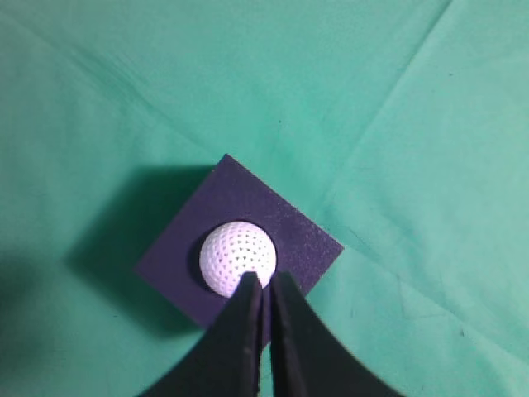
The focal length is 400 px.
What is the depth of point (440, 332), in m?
0.303
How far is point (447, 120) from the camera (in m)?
0.307
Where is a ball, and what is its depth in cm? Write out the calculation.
Location: (237, 258)
Edges: (200, 269), (274, 245)
Span in the image = √((274 - 200)² + (269 - 245)²) = 78 px
True span ≈ 4.1 cm
Depth = focal length × true span / span in the image = 400 × 4.1 / 78 = 21.0 cm
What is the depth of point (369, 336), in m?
0.306
